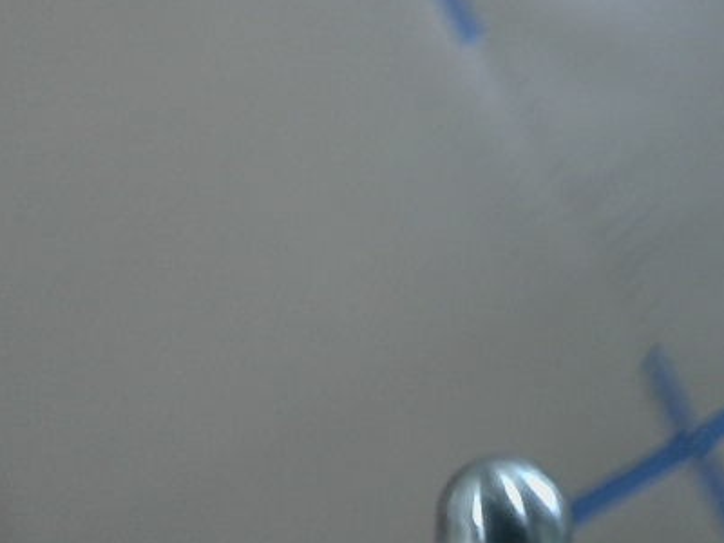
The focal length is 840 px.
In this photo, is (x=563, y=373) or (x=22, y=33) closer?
(x=563, y=373)

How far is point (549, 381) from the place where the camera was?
1.081 feet

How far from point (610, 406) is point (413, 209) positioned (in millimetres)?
113

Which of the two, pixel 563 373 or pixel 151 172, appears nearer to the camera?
pixel 563 373

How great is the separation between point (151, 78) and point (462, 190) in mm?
141

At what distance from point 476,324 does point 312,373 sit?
0.222 feet

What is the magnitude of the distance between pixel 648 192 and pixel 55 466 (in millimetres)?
258

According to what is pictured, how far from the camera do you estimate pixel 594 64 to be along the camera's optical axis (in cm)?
36.9

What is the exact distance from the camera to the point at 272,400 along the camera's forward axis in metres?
0.329

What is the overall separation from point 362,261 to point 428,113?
7.3 cm

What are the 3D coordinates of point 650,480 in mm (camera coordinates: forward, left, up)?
(318, -111, -80)

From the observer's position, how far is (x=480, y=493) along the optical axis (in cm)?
14.1

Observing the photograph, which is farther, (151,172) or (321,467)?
(151,172)

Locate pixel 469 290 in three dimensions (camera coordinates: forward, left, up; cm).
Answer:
(34.0, -4.4, -0.8)

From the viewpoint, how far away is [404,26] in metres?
0.374

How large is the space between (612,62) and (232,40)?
17.0 cm

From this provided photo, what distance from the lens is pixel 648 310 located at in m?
0.337

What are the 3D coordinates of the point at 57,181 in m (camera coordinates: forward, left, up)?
(0.355, 0.123, 0.037)

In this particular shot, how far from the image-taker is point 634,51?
370mm

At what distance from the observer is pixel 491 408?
327mm

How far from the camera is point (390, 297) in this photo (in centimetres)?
34.0
